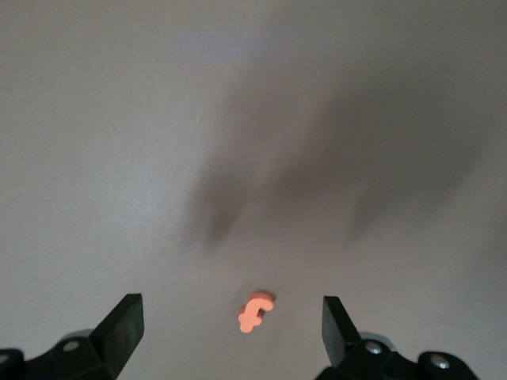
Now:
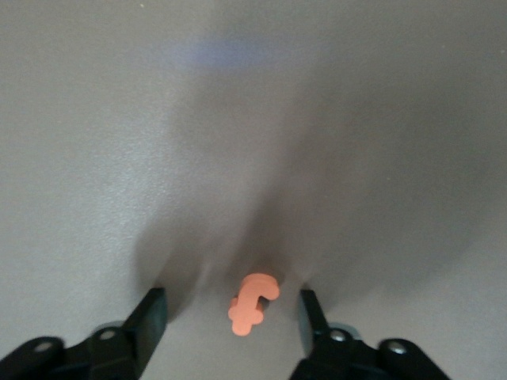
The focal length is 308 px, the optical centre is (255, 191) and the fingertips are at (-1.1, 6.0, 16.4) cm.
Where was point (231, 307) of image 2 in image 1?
[239, 314]
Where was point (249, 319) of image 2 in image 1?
[250, 322]
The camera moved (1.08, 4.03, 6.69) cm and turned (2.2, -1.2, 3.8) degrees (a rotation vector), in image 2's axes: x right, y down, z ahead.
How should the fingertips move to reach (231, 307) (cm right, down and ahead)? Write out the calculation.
Match in image 1: (239, 314)
Lens distortion: small
Without the rotation = (239, 314) rotated by (-2.2, 1.2, -3.8) degrees = (254, 328)
Parallax in x = 254 - 231 = 23 px
Pixels from centre = 254 - 255 = -1 px
Depth = (focal length * move right - pixels from centre * move ahead) / parallax = (308 * 1.08 - (-1) * 6.69) / 23 = (332.64 - (-6.69)) / 23 = 339.33 / 23 = 14.8 cm
Right of the camera = (x - centre x) * depth / focal length = (231 - 255) * 14.8 / 308 = -1.2 cm
Down from the camera = (y - centre y) * depth / focal length = (307 - 191) * 14.8 / 308 = 5.6 cm
Offset = (right, down, depth) - fingertips = (-1.2, 5.6, 14.8) - (-1.1, 6.0, 16.4) = (-0.1, -0.4, -1.6) cm
Between the fingers? yes
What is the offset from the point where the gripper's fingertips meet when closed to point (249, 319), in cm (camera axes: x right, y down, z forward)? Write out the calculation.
Match in image 1: (250, 322)
Lens distortion: small
Without the rotation = (250, 322) rotated by (-2.2, 1.2, -3.8) degrees = (266, 336)
Parallax in x = 266 - 249 = 17 px
Pixels from centre = 266 - 255 = 11 px
Depth = (focal length * move right - pixels from centre * move ahead) / parallax = (308 * 1.08 - 11 * 6.69) / 17 = (332.64 - 73.59) / 17 = 259.05 / 17 = 15.2 cm
Right of the camera = (x - centre x) * depth / focal length = (249 - 255) * 15.2 / 308 = -0.3 cm
Down from the camera = (y - centre y) * depth / focal length = (319 - 191) * 15.2 / 308 = 6.3 cm
Offset = (right, down, depth) - fingertips = (-0.3, 6.3, 15.2) - (-1.1, 6.0, 16.4) = (0.8, 0.3, -1.2) cm
Between the fingers? yes
